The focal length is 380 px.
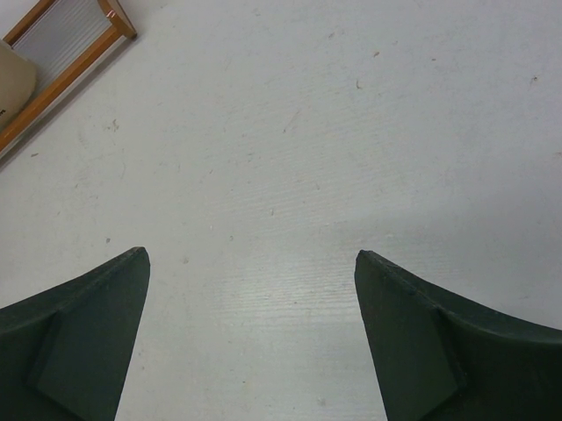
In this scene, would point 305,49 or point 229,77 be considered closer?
point 305,49

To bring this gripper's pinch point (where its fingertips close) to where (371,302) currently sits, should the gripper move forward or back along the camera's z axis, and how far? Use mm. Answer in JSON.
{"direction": "back", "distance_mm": 19}

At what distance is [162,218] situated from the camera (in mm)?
328

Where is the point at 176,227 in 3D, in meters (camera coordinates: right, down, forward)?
(-0.089, 0.015, 0.320)

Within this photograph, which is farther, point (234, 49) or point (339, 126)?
point (234, 49)

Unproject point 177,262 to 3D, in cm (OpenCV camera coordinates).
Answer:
(-8.5, 4.3, 30.8)

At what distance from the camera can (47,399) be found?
0.075 m

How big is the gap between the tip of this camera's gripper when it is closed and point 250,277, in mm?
135

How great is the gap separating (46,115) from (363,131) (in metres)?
0.391

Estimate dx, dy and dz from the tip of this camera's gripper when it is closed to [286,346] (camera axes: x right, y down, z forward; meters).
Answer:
(0.015, 0.072, 0.106)

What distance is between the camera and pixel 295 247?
27.4 centimetres

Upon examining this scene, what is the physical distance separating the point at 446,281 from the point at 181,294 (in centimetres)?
19.1

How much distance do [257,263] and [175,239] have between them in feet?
0.267

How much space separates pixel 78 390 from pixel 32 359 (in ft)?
0.077

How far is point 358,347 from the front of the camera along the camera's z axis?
0.780ft

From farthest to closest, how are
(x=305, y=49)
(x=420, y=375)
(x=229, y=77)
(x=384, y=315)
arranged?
(x=229, y=77)
(x=305, y=49)
(x=384, y=315)
(x=420, y=375)

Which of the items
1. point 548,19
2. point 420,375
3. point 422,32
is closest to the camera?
point 420,375

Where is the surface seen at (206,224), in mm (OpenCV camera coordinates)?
(-61, 12, 308)

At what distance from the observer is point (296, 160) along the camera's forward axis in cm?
29.5

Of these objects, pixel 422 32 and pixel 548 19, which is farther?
pixel 422 32

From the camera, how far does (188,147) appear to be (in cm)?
34.2

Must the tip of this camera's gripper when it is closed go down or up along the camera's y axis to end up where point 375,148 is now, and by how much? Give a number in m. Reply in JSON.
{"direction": "up", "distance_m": 0.062}

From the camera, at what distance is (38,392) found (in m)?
0.071

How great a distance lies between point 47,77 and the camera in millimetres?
458

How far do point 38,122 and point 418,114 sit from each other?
0.437 meters

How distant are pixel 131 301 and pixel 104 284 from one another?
0.025 meters

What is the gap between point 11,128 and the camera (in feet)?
1.394
